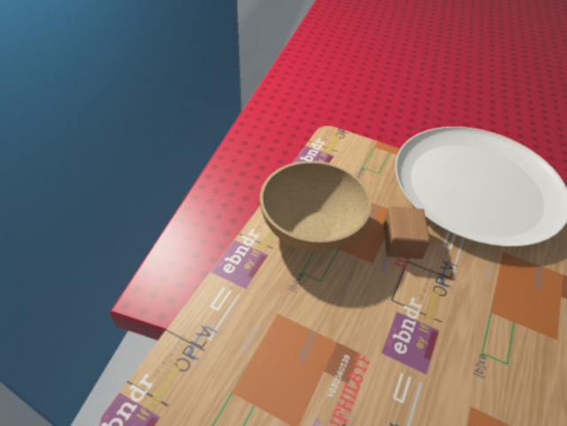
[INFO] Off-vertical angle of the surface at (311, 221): 90 degrees
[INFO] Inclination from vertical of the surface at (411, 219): 90 degrees
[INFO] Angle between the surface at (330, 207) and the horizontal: 35 degrees
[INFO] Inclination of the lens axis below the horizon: 48 degrees
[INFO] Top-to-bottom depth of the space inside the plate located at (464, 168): 1.2 centimeters
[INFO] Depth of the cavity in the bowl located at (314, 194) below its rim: 4.0 centimeters
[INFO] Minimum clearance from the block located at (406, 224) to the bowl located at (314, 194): 2.2 centimeters
